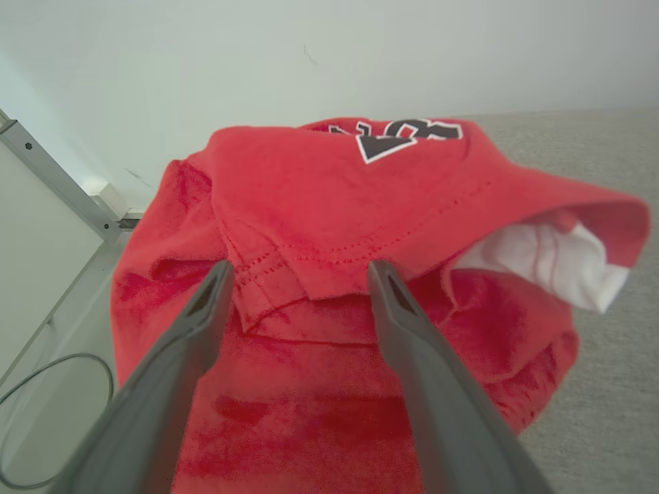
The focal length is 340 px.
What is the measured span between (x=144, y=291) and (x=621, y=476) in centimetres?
22.3

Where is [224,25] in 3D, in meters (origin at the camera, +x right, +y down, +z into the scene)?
(-0.153, -0.325, 0.483)

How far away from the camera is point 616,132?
11.41 inches

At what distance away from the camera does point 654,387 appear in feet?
0.524

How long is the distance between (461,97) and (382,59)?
0.398ft

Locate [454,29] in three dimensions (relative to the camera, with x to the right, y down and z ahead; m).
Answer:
(0.155, -0.271, 0.433)

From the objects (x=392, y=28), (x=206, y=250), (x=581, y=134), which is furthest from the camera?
(x=392, y=28)

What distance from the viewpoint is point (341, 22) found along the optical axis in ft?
1.488

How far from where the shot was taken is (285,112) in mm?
557

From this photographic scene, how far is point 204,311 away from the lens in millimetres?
85

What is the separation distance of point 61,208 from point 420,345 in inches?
35.62

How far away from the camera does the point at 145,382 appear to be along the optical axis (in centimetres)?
6.4

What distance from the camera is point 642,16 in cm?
38.3

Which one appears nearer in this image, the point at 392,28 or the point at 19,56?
the point at 392,28

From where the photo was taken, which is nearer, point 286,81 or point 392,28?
point 392,28

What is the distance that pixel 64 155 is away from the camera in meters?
0.749

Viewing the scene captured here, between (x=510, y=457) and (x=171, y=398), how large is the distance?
2.50 inches
